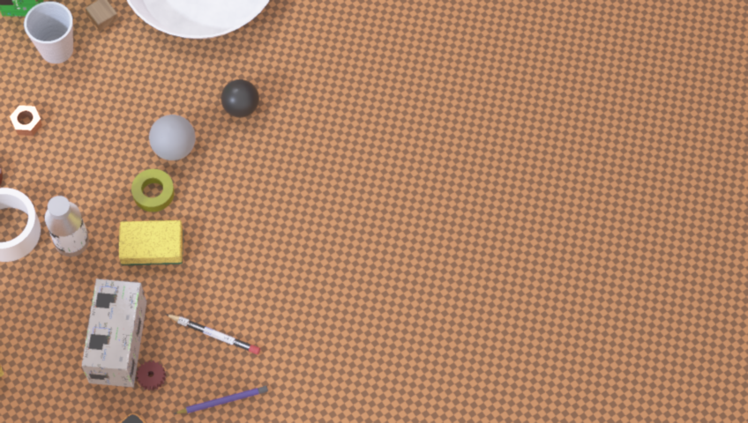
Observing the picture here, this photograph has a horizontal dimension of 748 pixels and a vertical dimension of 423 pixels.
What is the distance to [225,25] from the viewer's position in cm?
271.2

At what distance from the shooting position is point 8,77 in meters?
2.68

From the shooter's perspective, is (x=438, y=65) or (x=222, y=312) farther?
(x=438, y=65)

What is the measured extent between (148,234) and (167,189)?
0.264 ft

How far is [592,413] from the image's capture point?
2.47 metres

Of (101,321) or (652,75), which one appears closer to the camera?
(101,321)

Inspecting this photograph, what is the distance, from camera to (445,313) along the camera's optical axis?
99.52 inches

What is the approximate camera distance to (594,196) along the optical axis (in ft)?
8.54

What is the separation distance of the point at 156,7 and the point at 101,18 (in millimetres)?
86

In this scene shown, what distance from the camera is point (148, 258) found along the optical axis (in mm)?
2533

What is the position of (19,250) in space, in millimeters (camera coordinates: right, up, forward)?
(-501, -56, 2538)

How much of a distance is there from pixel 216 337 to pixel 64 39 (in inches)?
19.73

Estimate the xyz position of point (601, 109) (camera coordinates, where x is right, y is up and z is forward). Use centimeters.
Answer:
(33.7, 15.1, 266.1)

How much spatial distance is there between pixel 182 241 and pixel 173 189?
0.267 feet

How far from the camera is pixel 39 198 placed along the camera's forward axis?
2.60 meters

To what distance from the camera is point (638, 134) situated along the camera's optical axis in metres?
2.65

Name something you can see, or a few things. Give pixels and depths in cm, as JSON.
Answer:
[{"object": "box", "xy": [114, 333], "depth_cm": 243.3}, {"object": "pencil", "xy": [215, 334], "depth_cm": 250.3}]
